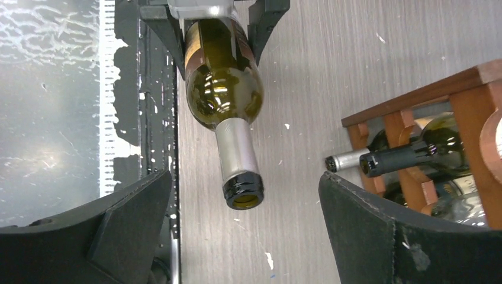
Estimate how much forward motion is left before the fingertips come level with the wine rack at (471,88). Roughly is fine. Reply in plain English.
Ignoring sideways offset, the wine rack is ahead of the fingertips along the gripper's pointing direction by 9cm.
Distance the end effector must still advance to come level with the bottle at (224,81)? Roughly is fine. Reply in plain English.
Along the tool axis, the bottle at (224,81) sits beyond the tool tip by 10cm.
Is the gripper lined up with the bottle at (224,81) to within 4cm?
Yep
